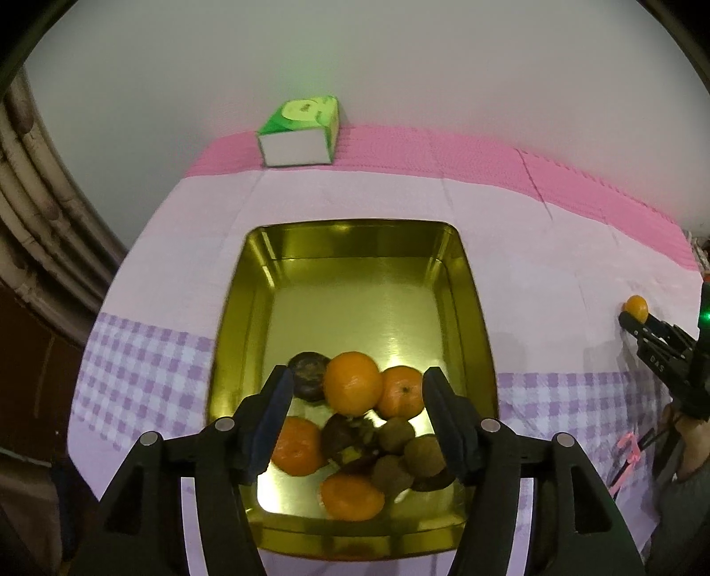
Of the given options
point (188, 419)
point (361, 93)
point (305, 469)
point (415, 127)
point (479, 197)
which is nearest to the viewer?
point (305, 469)

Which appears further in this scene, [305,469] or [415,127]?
[415,127]

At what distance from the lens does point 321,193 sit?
303 mm

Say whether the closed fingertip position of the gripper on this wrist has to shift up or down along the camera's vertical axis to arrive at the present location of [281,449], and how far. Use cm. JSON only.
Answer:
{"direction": "down", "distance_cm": 5.5}

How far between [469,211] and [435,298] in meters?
0.132

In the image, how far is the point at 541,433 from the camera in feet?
0.539

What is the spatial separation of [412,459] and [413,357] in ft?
0.286

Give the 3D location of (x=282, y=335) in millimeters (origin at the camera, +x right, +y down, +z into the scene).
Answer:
(-59, 29, 214)

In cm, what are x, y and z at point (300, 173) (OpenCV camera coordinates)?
(-7.3, -16.7, 32.8)

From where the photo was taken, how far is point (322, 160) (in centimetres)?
33.2

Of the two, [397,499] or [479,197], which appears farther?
[479,197]

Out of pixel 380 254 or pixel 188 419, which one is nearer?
pixel 188 419

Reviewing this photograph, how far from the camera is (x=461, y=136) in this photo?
0.379 metres

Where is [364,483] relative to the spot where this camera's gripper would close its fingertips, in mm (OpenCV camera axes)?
(5, 73, 4)

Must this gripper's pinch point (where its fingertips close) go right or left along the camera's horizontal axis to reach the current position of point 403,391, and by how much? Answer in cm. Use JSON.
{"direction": "right", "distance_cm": 3.0}

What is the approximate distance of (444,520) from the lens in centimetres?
13.8

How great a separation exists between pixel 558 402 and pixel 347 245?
235 millimetres

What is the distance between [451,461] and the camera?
70mm

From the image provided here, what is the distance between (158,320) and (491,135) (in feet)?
1.791

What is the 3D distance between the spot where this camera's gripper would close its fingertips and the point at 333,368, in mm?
31

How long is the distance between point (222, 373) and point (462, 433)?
153mm

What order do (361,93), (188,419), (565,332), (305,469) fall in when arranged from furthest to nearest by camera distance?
(361,93), (565,332), (188,419), (305,469)

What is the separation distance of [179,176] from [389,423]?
671 mm

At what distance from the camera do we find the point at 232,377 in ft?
0.578

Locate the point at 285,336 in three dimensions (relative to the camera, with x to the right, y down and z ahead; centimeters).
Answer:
(-5.7, 2.9, 21.4)

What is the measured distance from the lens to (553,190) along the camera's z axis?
0.318 metres

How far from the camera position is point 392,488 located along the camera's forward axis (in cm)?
12.8
